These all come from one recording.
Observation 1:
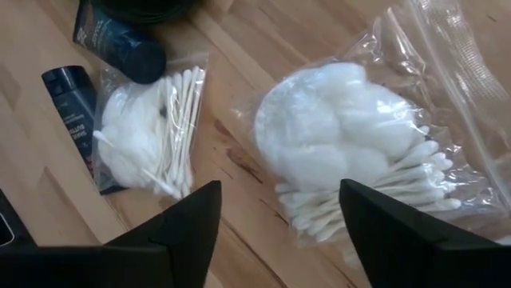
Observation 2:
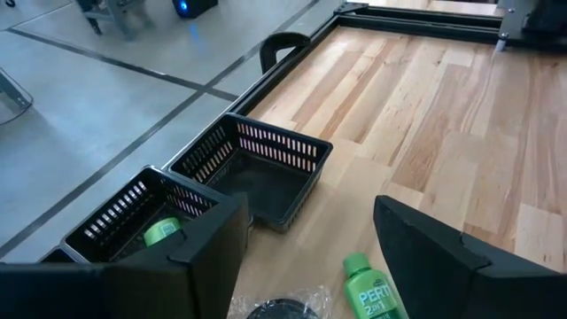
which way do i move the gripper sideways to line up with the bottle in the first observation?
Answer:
left
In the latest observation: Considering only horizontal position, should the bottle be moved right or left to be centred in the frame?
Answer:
left
